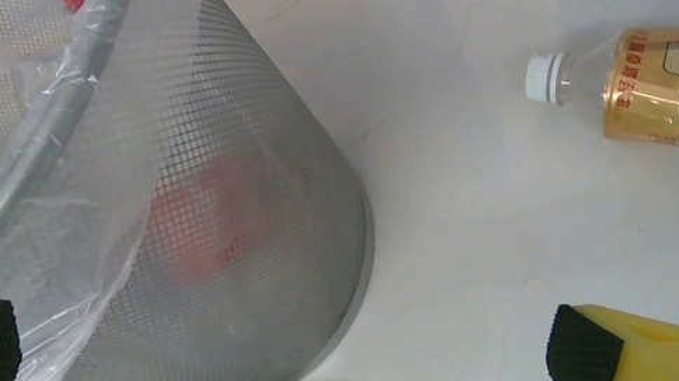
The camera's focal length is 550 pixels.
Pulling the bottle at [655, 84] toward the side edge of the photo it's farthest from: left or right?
Left.

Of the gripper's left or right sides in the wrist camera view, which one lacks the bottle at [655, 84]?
Left.

